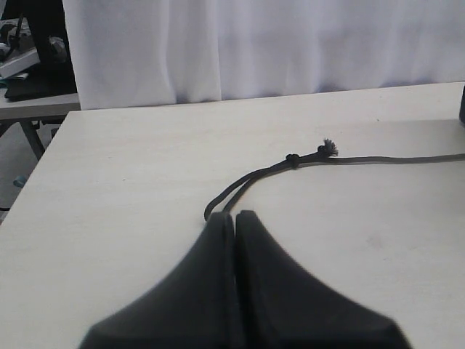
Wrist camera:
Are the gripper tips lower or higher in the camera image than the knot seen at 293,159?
In the camera image, the gripper tips appear lower than the knot seen at 293,159.

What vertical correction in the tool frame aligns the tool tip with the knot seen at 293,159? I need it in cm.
The gripper should go 10 cm down.

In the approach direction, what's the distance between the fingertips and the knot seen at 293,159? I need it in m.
Looks like 0.36 m.

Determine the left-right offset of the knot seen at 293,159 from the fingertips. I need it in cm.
Just about 8 cm to the right.

